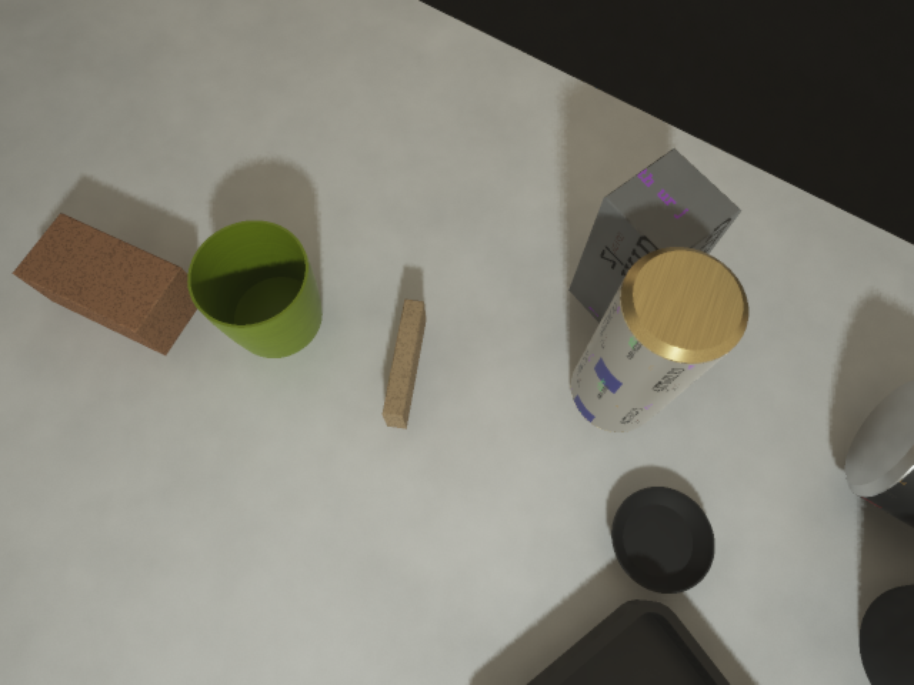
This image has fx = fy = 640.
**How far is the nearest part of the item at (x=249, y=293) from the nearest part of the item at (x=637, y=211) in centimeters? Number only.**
15.4

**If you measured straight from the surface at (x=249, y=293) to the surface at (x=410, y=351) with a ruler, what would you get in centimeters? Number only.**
12.1

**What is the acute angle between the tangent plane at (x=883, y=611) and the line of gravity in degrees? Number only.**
4

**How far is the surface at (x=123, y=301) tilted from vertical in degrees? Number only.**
90

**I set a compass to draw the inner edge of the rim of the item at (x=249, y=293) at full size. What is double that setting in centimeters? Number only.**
6.2

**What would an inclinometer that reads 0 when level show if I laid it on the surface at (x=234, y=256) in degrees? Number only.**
86

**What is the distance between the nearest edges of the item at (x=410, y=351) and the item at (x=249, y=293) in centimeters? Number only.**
5.1

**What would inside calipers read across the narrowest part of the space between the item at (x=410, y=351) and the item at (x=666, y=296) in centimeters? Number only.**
9.3

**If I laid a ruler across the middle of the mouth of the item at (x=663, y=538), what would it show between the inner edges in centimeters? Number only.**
5.3

